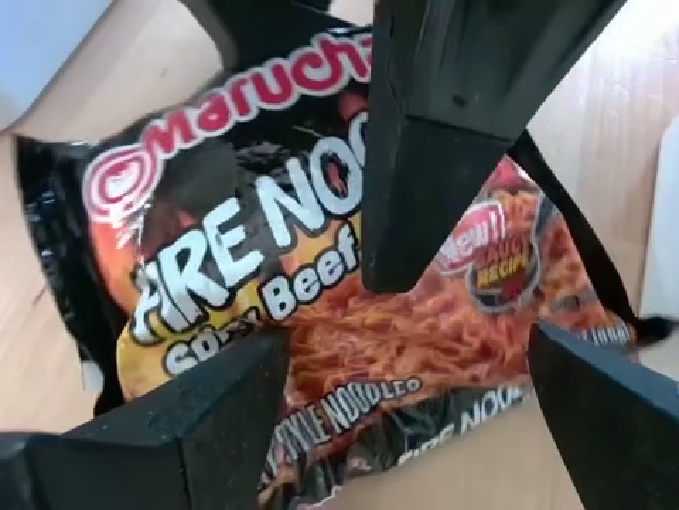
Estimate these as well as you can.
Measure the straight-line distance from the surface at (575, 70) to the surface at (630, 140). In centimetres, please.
4.0 centimetres.
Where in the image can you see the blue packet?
I don't see any blue packet in this image.
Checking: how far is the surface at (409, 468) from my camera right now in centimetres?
12.6 centimetres.
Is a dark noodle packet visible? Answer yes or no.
Yes.
